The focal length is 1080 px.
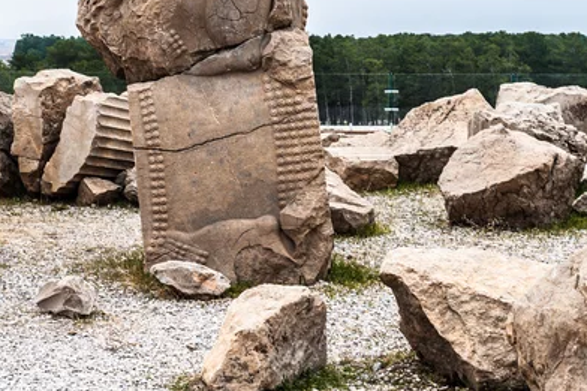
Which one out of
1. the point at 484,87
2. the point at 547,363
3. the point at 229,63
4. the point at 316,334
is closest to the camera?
the point at 547,363

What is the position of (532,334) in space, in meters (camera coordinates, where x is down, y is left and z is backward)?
(0.61, -1.04, -4.81)

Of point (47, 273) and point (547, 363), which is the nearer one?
point (547, 363)

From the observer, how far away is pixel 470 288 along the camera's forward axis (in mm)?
5499

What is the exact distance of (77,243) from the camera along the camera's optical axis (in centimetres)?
986

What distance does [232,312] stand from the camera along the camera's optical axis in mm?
5575

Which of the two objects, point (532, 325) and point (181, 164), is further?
point (181, 164)

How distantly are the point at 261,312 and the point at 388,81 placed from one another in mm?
18202

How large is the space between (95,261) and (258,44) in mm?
2347

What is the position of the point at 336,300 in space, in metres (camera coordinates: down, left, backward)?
(0.74, -0.30, -7.67)

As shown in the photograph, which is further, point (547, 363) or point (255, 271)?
point (255, 271)

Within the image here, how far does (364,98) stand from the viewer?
23.3 meters

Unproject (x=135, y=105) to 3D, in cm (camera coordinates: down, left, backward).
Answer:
(-69, 122, -827)

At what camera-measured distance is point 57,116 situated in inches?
484

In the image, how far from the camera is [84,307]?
23.1ft

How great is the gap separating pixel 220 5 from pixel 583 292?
4.26m

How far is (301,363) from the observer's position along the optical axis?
5582 millimetres

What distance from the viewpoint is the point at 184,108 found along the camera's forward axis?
818 centimetres

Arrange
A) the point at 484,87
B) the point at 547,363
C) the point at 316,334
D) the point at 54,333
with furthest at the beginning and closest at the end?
the point at 484,87
the point at 54,333
the point at 316,334
the point at 547,363

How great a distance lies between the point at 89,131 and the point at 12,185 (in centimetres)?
149

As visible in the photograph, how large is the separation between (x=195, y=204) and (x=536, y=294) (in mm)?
3798

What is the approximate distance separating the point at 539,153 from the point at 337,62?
13.9 meters

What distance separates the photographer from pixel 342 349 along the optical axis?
6.29m
